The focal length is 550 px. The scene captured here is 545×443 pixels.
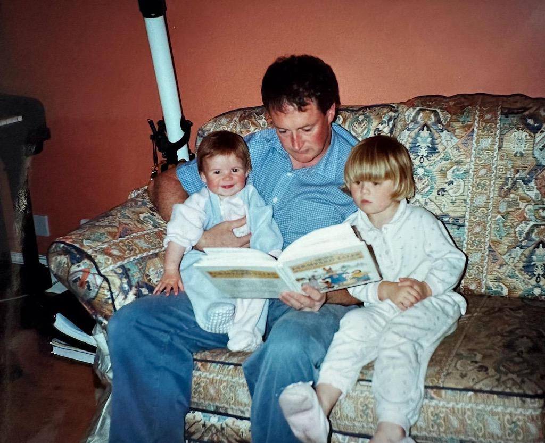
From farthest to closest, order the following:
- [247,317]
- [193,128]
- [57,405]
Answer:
[193,128]
[57,405]
[247,317]

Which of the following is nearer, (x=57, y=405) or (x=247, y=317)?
(x=247, y=317)

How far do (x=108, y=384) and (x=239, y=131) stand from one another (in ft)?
3.48

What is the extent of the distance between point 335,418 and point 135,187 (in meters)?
1.84

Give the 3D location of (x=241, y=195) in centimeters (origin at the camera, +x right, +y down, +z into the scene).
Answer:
(-11, -9, 187)

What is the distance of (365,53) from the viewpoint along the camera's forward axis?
2.21 meters

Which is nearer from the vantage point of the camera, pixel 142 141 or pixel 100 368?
pixel 100 368

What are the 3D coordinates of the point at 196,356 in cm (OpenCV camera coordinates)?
(-24, 42, 169)

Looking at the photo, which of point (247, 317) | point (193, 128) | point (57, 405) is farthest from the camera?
point (193, 128)

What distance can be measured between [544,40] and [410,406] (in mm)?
1403

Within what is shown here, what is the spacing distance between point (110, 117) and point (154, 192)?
0.96 metres

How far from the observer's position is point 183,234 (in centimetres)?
179

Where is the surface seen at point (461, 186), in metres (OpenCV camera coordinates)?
(0.64, -0.12, 1.85)

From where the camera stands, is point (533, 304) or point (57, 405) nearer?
point (533, 304)

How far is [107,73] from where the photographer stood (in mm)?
2775

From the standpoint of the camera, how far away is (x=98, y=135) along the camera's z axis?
2.92m

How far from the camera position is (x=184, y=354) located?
1.66 meters

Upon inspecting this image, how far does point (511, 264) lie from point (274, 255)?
80 centimetres

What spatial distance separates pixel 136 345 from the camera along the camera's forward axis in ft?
5.31

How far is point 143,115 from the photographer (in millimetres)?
2771

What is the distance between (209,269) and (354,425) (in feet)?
1.93

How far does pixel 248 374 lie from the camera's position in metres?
1.54

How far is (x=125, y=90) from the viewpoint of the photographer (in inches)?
109
